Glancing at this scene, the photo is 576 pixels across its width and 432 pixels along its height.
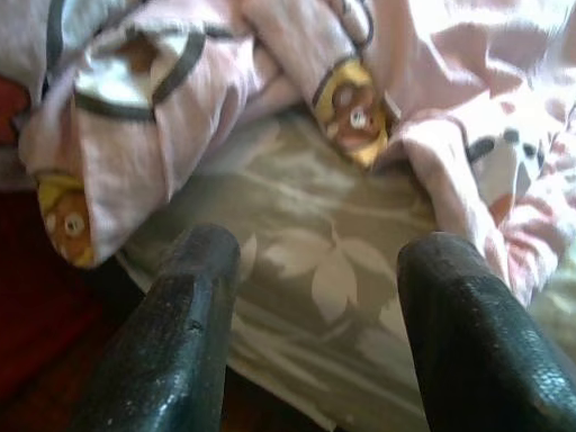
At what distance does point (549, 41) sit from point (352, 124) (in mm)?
173

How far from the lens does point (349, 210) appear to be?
0.997ft

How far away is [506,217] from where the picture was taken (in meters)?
0.285

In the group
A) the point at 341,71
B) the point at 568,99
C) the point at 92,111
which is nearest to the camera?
the point at 92,111

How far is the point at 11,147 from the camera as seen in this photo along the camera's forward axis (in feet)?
1.118

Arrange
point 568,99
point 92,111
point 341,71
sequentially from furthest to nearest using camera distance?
1. point 568,99
2. point 341,71
3. point 92,111

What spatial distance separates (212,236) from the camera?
3.73 inches

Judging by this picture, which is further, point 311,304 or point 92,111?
point 311,304

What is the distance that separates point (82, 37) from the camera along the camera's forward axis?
0.315m

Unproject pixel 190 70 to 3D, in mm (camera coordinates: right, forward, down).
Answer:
(-57, 266, -84)

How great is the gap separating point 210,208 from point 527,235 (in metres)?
0.206

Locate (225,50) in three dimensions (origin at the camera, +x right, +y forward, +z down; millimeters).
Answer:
(-38, 281, -101)

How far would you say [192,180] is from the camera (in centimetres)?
31.4

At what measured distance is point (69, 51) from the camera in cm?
31.3

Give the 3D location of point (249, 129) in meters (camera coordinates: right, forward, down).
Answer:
(-0.027, 0.318, -0.059)

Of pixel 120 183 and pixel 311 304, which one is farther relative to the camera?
pixel 311 304

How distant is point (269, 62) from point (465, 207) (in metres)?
0.155

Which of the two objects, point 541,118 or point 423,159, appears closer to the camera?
point 423,159

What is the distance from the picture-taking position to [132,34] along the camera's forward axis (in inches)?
10.41

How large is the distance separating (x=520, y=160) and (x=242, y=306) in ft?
0.731

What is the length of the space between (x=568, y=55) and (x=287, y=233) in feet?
0.879

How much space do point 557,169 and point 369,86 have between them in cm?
14.0

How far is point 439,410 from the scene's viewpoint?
7.8 cm
